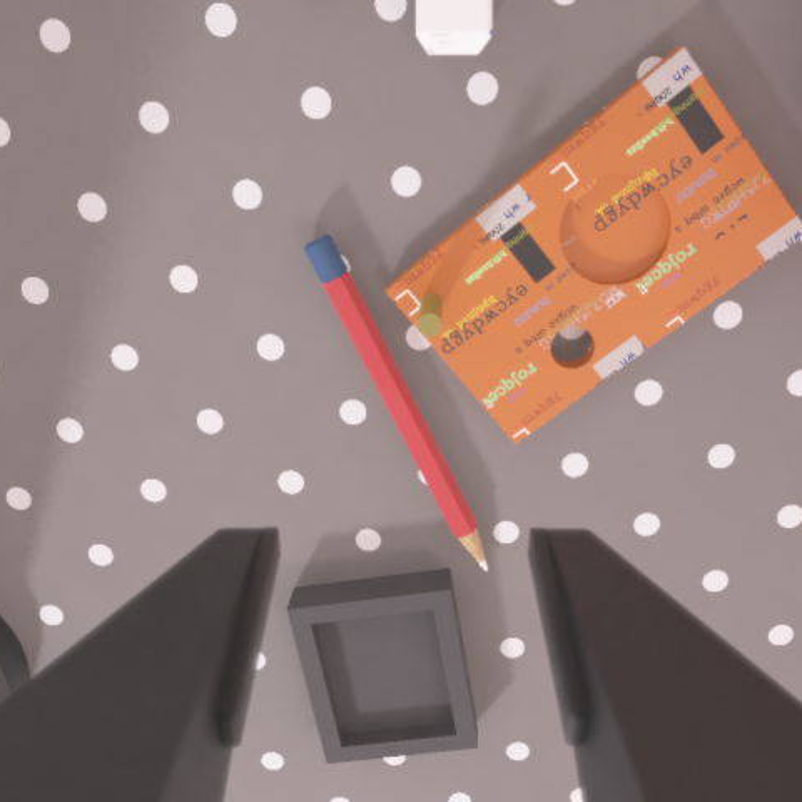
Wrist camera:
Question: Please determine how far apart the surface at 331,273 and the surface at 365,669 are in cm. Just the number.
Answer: 17

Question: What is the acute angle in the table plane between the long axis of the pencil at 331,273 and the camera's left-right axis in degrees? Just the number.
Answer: 64

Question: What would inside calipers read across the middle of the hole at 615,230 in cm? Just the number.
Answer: 4

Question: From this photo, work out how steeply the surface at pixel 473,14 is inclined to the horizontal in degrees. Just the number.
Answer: 0

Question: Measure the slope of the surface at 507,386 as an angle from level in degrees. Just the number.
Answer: 0

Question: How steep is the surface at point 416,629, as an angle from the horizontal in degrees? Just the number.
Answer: 0

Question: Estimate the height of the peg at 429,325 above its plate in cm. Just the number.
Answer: 3

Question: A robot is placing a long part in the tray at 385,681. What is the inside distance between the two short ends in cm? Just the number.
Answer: 6

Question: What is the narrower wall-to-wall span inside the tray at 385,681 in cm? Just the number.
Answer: 5

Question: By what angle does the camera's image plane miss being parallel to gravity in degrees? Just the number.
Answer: 69

